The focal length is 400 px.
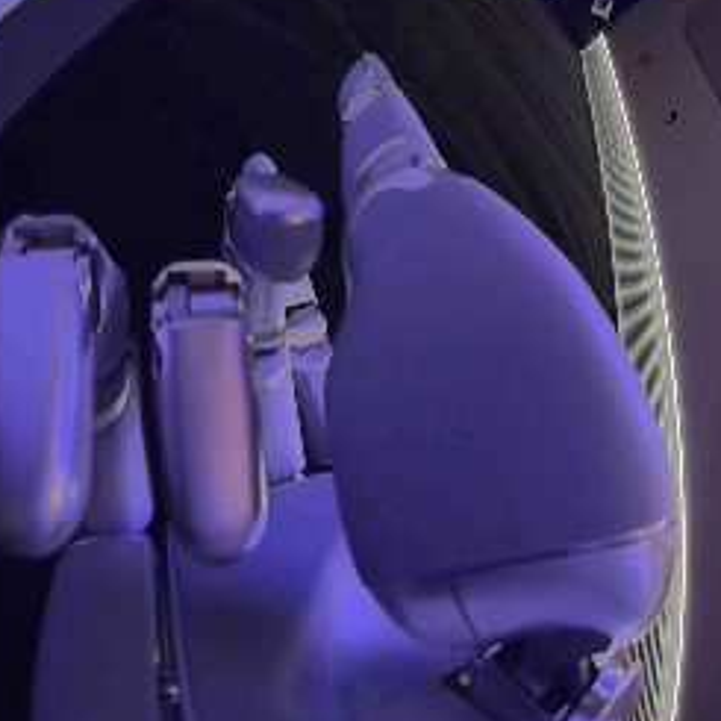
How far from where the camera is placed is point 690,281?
1.314 metres

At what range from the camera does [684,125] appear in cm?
151.2

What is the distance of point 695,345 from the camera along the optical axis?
1.220 metres

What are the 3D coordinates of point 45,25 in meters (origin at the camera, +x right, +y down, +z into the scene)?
(-0.215, -0.162, 0.171)

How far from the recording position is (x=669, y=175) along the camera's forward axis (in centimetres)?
154.1

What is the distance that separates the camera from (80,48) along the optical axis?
0.227 meters

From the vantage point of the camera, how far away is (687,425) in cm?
116.6

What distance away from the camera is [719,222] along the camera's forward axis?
124.3 centimetres

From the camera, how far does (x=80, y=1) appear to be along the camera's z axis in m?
0.189

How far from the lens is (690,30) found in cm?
158.1
